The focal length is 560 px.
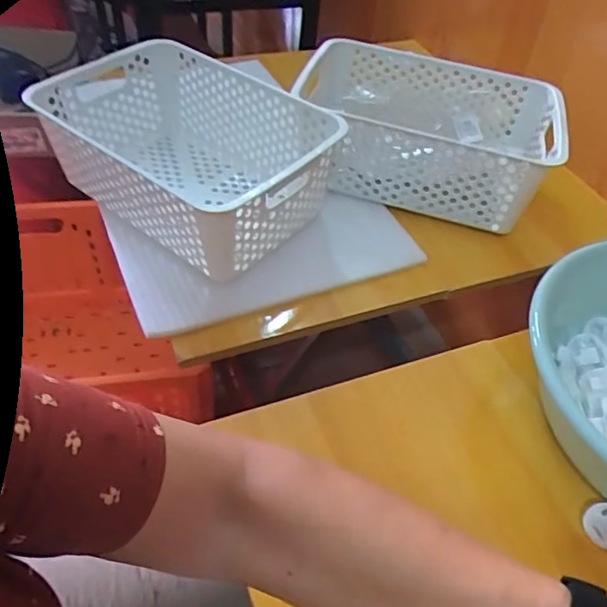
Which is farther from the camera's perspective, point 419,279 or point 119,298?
point 119,298

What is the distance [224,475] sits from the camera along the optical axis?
0.915 ft

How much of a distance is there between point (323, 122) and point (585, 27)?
0.576 m

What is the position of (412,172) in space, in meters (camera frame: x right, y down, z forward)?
(0.125, -0.149, 0.643)

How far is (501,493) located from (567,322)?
195 mm

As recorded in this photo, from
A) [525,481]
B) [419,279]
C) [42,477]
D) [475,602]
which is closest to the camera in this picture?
[42,477]

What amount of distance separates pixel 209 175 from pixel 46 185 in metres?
0.488

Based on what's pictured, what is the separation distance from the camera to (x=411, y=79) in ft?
2.439

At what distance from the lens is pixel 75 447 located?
0.239 metres

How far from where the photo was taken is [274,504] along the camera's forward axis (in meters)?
0.276

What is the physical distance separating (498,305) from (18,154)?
0.903 meters

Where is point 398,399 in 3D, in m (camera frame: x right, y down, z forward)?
(0.089, 0.090, 0.530)

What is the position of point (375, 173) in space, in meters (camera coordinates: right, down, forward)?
(0.084, -0.152, 0.659)

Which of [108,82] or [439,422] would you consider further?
[108,82]

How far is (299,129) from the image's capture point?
2.016ft

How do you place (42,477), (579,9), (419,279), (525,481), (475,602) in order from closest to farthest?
(42,477) < (475,602) < (525,481) < (419,279) < (579,9)

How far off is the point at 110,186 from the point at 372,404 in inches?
13.41

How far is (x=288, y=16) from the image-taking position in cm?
142.7

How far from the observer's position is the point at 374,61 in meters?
0.722

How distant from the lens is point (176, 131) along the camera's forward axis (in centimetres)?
72.3

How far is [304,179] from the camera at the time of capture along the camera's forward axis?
0.548 metres

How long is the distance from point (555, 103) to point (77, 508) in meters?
0.713

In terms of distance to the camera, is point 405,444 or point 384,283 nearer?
point 405,444
